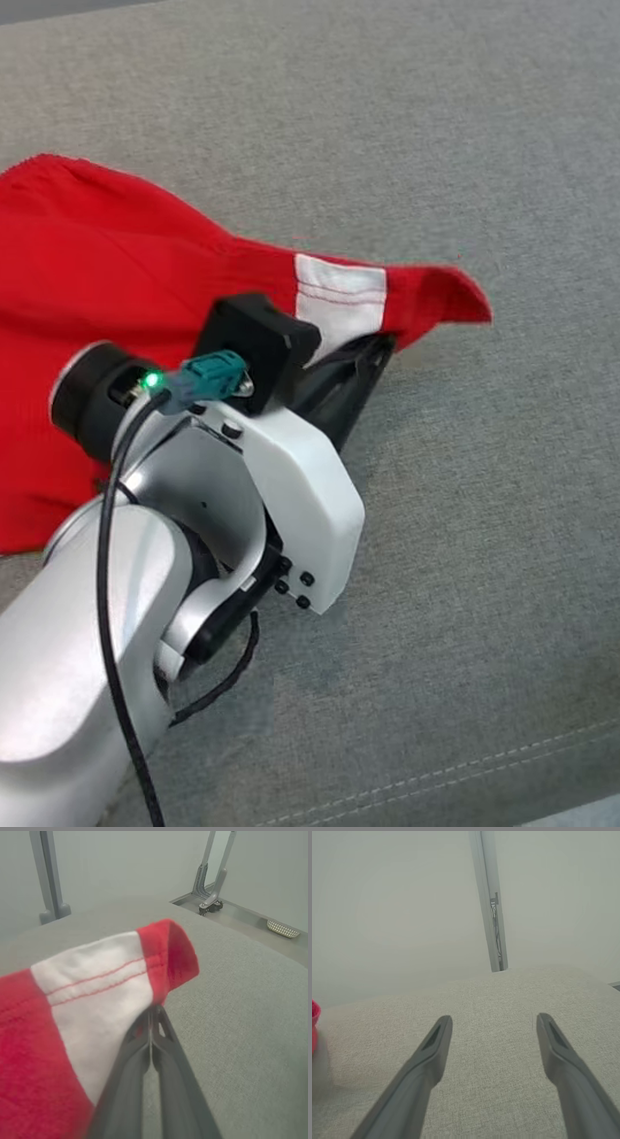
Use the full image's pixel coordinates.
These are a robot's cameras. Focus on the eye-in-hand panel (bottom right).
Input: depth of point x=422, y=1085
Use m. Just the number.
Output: 0.073
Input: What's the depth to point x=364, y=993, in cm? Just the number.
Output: 80.0
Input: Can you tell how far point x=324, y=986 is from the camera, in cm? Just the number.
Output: 78.0
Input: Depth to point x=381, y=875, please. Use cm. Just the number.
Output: 65.4
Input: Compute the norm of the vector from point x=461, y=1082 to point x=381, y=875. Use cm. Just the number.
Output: 64.5
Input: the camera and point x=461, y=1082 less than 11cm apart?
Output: No.
